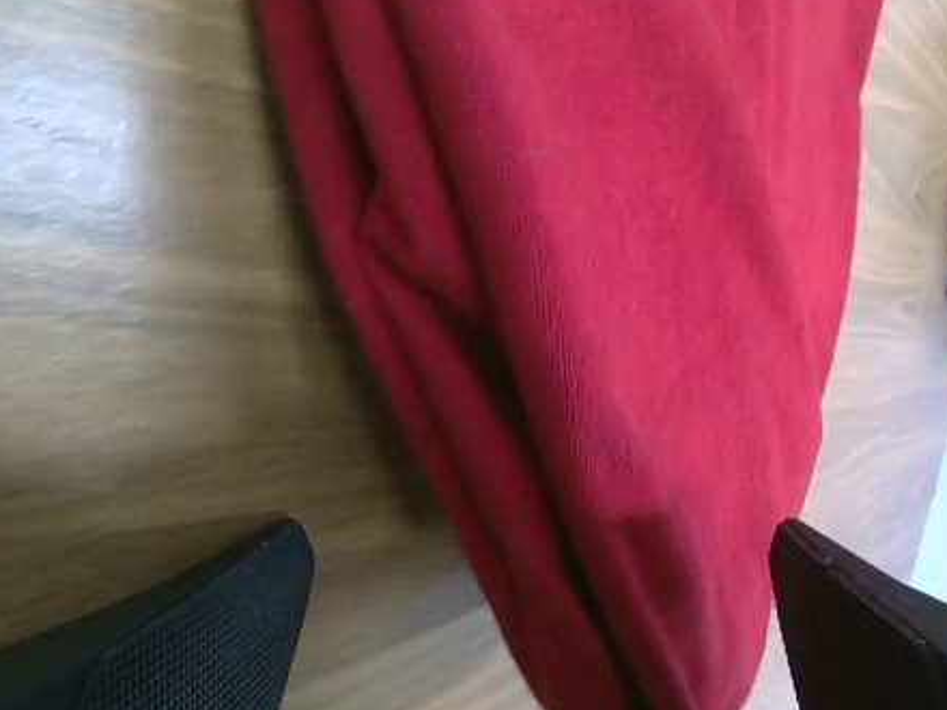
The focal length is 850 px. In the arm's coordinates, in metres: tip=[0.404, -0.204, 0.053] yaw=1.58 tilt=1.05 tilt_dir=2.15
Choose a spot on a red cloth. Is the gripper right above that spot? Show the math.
Red cloth: pixel (575, 119)
Going straight down, the gripper lands at: (533, 538)
Error right in the image ≈ 0.019 m
Error up in the image ≈ 0.069 m
Image right, in the arm's axes = (cos(yaw), sin(yaw)) = (cos(1.58), sin(1.58)) = (-0.009, 1.000)
Image up, in the arm's axes = (-sin(yaw), cos(yaw)) = (-1.000, -0.009)
Move = error right × image right + error up × image up = 0.019 × (-0.009, 1.000) + 0.069 × (-1.000, -0.009) = (-0.069, 0.018) m
Goal = tip + move = (0.404, -0.204) + (-0.069, 0.018) = (0.335, -0.186) m
Length of the move = √((-0.069)² + 0.018²) = 0.071 m
Lined up (within 0.02 m)? 0.071 ≥ 0.02, so no
